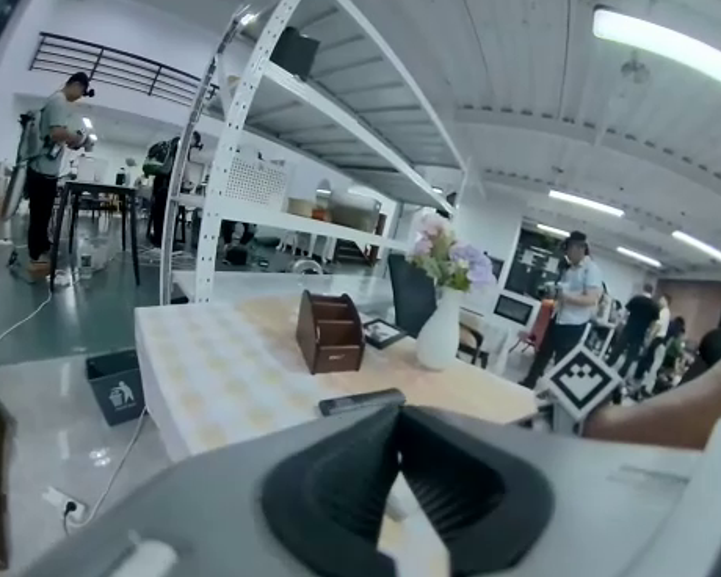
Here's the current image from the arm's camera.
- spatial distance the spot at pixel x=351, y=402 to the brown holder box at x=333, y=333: 0.16 metres
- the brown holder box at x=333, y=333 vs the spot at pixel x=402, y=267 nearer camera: The brown holder box at x=333, y=333
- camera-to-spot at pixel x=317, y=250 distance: 4.03 metres
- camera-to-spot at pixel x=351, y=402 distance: 0.35 metres
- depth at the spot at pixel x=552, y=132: 1.78 metres
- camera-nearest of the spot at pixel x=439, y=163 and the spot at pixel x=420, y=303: The spot at pixel x=420, y=303
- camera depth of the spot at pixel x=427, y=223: 0.51 metres
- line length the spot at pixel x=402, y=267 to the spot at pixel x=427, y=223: 0.68 metres
